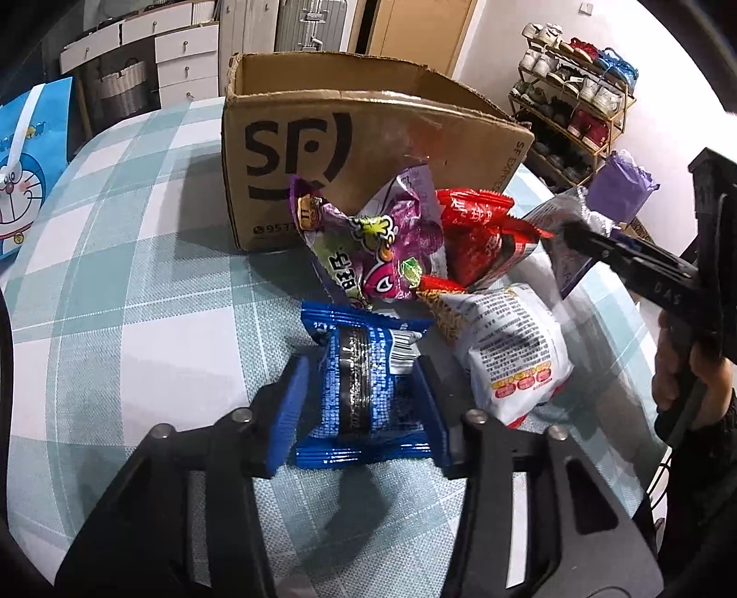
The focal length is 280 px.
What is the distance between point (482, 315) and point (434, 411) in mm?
98

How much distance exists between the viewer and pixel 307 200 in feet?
0.559

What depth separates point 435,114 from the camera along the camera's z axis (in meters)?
0.158

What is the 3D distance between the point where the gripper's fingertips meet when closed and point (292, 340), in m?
0.072

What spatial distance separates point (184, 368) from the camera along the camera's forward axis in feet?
0.516

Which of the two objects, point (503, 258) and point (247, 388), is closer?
point (247, 388)

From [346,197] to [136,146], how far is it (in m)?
0.394

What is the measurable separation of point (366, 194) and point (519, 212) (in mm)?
270

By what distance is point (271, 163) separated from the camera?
0.519ft

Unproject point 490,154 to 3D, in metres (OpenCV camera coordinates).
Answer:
(0.109, -0.114, 0.201)

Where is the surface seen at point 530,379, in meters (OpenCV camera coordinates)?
(0.098, 0.051, 0.136)

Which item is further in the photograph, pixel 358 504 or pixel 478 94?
pixel 478 94

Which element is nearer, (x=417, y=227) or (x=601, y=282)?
(x=417, y=227)

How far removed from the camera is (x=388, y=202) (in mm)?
194

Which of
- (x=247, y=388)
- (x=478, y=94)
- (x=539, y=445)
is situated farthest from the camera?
(x=478, y=94)

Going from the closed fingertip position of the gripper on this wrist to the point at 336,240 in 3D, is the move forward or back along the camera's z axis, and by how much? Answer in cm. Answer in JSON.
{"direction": "forward", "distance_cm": 4.6}

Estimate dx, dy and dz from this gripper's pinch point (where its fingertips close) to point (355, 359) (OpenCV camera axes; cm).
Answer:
(-0.2, -0.1, 0.3)

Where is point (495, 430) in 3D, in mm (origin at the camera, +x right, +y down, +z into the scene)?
(38, 40, 67)

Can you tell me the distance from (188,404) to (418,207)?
0.672 feet

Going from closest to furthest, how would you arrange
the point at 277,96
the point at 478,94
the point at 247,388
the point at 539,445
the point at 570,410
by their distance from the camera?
the point at 539,445
the point at 277,96
the point at 247,388
the point at 570,410
the point at 478,94

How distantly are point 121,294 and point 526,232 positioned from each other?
1.086ft

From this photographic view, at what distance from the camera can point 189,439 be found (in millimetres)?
64

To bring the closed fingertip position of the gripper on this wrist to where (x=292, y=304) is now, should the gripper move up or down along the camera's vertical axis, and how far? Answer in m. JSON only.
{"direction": "up", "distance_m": 0.024}

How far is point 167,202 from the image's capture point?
0.785 feet

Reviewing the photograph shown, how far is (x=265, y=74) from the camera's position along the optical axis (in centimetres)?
23.8

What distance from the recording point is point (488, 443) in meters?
0.062

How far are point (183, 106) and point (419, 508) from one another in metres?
0.689
